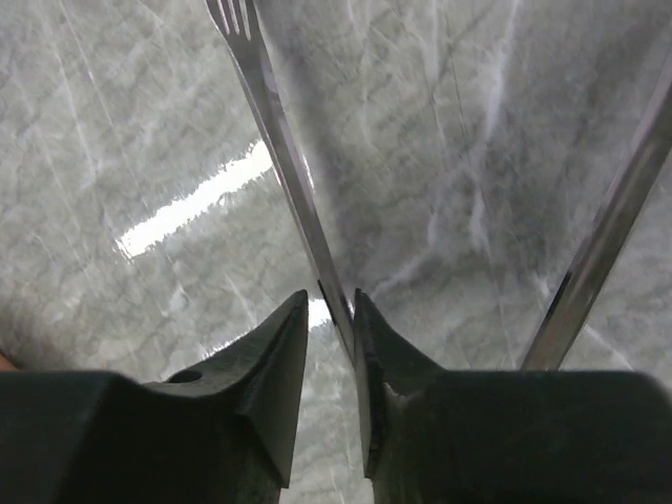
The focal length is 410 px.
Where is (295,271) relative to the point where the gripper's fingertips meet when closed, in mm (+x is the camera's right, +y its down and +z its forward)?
(-13, -10, 10)

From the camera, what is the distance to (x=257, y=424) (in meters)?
0.072

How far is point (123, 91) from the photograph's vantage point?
144mm

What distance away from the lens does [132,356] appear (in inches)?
7.17

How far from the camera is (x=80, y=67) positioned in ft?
0.467

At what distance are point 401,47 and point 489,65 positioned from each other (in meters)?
0.028

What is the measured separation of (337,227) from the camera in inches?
5.96

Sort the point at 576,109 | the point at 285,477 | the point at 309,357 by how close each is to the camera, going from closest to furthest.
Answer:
the point at 285,477 < the point at 576,109 < the point at 309,357

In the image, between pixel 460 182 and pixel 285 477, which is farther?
pixel 460 182

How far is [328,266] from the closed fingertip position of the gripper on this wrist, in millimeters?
14

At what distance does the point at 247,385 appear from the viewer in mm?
71

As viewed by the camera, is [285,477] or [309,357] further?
[309,357]

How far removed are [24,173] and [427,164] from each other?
0.504 feet

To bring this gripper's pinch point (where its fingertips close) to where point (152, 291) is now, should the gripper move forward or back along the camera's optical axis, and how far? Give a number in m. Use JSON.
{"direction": "forward", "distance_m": 0.020}

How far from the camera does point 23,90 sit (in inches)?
5.81

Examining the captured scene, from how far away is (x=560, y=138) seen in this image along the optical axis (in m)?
0.133

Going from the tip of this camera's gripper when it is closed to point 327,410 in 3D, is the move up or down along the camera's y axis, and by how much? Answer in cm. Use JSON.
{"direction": "down", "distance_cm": 5.1}

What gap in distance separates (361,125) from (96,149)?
9.9 centimetres

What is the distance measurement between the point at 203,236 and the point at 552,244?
12.8cm

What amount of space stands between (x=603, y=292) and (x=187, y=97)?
0.535ft

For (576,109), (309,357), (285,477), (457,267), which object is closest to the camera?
(285,477)

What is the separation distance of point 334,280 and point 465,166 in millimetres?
63

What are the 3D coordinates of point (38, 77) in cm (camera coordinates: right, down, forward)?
(-10.9, -6.1, 14.5)

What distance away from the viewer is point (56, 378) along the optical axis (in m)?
0.034

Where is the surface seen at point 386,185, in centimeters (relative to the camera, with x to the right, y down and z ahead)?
(1.5, -2.2, 14.4)

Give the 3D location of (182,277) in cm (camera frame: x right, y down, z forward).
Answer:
(-6.5, 1.1, 16.6)
